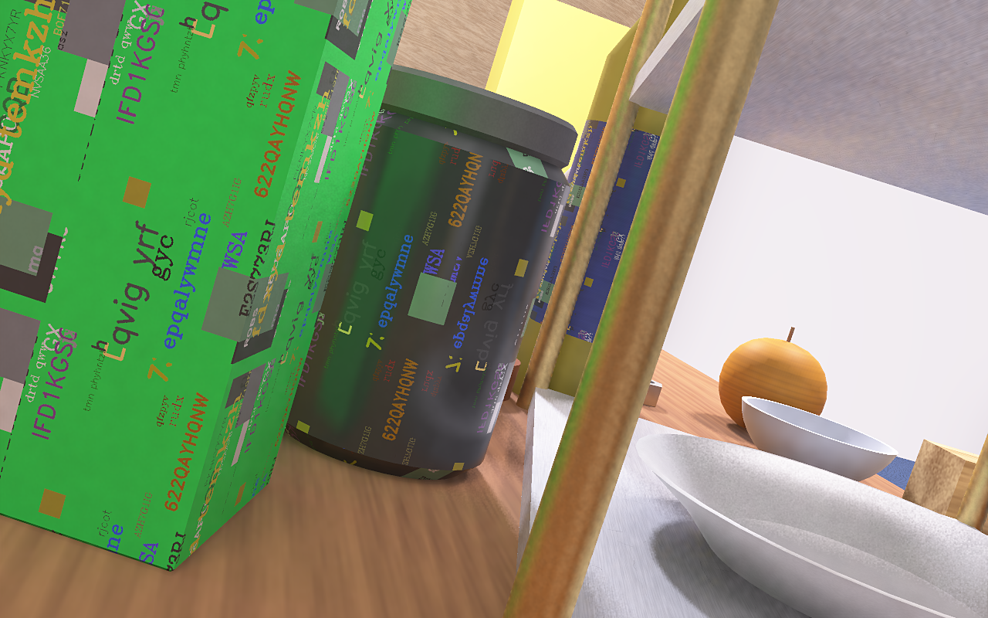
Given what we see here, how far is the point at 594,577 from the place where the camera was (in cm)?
25.7

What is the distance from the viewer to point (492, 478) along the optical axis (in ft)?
1.194

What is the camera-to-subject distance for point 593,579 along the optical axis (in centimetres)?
25.5

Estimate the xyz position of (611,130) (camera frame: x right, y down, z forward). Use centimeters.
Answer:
(5.7, -8.6, 48.9)

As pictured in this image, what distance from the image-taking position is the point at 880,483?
61.9 centimetres

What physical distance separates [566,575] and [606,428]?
3.0 centimetres

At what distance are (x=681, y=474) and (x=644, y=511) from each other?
1.9 centimetres

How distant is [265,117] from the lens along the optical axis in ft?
0.672

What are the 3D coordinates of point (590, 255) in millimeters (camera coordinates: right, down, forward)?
(48, -27, 498)

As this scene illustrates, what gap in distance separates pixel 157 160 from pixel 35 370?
0.171 ft

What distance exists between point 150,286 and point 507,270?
139 mm

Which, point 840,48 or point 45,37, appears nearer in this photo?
point 45,37

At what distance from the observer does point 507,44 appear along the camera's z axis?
8.094ft

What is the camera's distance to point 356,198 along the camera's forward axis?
32.2 cm

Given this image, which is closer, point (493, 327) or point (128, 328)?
point (128, 328)

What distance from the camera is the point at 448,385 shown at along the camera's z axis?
1.066ft

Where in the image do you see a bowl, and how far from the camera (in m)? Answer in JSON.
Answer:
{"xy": [812, 443], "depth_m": 0.535}
